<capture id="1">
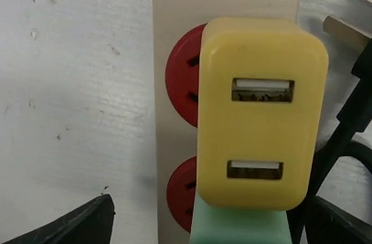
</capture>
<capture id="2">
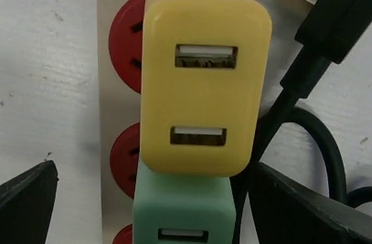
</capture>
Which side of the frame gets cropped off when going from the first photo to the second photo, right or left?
left
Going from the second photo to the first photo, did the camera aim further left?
yes
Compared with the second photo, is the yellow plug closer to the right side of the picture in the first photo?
yes
